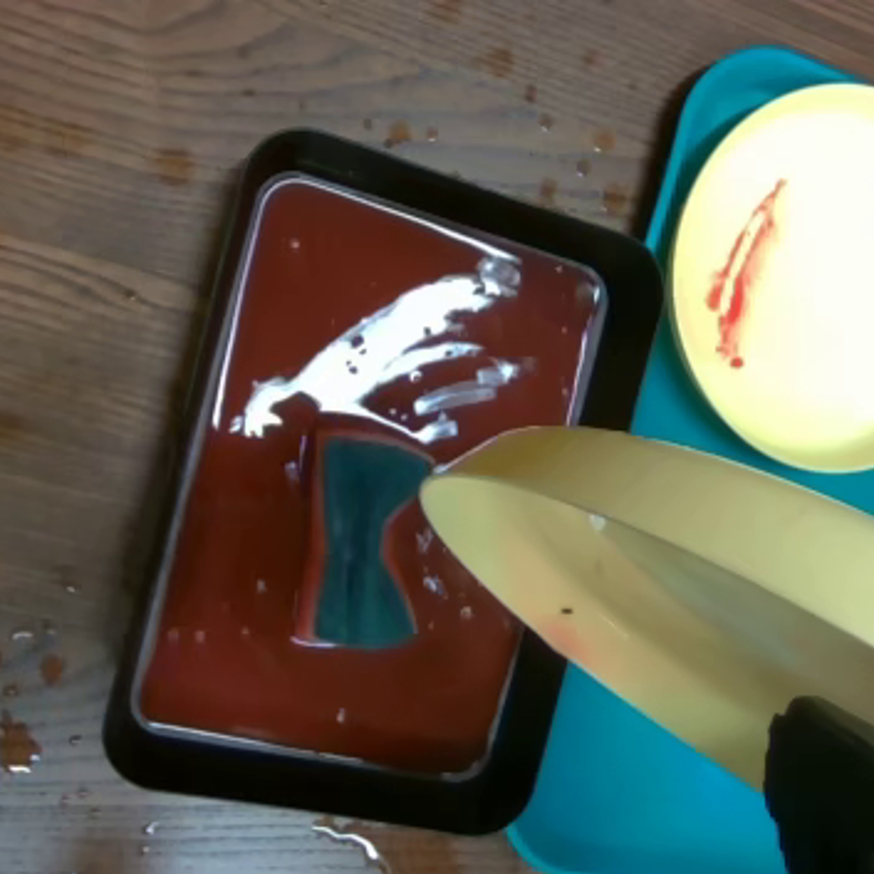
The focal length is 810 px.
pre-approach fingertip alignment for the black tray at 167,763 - Left 93 millimeters; down 204 millimeters
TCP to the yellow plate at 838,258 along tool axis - 340 millimeters
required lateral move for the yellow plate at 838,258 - Right
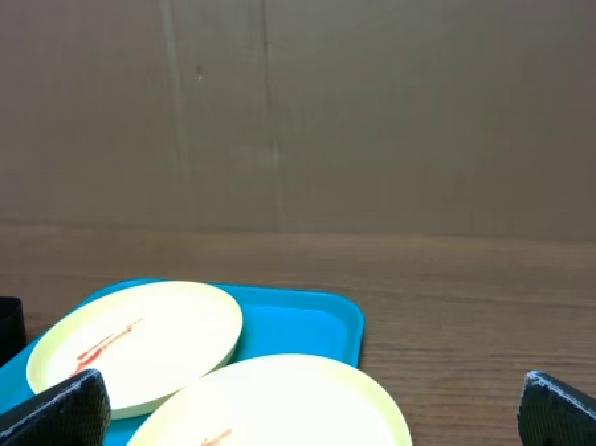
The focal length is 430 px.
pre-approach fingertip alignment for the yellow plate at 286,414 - Left 19 millimeters; down 176 millimeters
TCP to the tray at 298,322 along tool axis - 281 millimeters
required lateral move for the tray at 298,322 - Left
